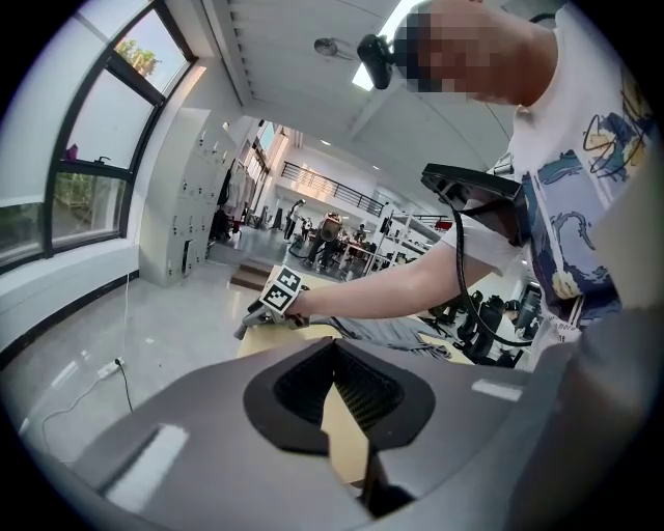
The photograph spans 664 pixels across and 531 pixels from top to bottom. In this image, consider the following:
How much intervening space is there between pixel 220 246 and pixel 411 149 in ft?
11.974

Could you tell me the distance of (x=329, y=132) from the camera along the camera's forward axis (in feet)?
7.324

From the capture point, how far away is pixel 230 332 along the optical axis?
3.956 ft

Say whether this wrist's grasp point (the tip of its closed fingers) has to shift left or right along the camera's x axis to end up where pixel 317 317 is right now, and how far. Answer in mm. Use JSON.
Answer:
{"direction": "left", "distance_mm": 53}

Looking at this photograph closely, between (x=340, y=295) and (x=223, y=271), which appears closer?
(x=340, y=295)

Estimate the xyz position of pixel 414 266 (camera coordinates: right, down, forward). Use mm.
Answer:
(175, 9, 302)

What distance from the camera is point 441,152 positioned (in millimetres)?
1808

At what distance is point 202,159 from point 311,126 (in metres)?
1.867

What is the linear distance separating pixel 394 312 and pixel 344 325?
28.2 centimetres

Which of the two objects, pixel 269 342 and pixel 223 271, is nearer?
pixel 269 342

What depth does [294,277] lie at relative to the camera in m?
0.370

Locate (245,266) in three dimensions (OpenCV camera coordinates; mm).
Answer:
(-1334, 70, 2287)

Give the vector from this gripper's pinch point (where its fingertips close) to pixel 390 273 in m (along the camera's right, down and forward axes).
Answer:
(0.122, -0.028, 0.214)

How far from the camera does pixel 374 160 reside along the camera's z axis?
8.415ft

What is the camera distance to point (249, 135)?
2.587 meters

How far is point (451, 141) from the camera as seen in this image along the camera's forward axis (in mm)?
1477

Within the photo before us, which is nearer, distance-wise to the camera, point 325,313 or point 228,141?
point 325,313

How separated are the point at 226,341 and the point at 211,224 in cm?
167.8

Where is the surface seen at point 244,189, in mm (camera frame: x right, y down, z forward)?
(-1716, -1449, 2741)

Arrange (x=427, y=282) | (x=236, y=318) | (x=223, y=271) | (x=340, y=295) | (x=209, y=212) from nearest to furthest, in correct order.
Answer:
1. (x=427, y=282)
2. (x=340, y=295)
3. (x=236, y=318)
4. (x=209, y=212)
5. (x=223, y=271)

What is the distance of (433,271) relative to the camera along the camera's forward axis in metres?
0.271

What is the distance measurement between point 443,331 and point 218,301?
4.057 m

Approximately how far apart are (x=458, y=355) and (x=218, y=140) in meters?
2.726

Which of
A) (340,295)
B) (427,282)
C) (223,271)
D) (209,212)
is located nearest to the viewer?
(427,282)

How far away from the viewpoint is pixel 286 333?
1.411ft

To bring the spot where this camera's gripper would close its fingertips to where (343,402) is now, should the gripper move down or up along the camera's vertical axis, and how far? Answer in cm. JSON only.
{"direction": "down", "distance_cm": 24.6}

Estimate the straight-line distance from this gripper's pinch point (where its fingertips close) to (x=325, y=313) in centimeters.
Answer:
26.5
